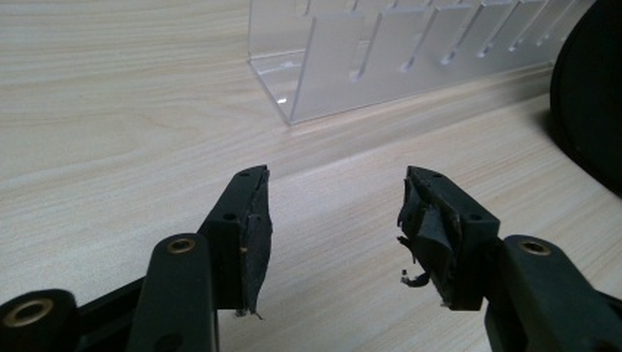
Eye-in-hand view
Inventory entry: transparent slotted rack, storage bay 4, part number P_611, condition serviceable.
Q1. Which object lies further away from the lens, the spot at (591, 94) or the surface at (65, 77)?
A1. the spot at (591, 94)

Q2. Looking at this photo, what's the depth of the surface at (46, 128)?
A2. 15.7cm

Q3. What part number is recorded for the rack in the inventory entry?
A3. The recorded part number is P_611.

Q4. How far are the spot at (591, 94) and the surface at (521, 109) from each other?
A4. 4.6cm

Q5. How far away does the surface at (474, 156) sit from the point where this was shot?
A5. 21.4cm

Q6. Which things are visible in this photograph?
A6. Black gripper jaws, clear slotted rack, tabletop, dark curved object

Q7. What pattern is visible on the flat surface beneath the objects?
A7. Pale wood grain

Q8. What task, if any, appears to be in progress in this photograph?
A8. No clear task; gripper open and empty

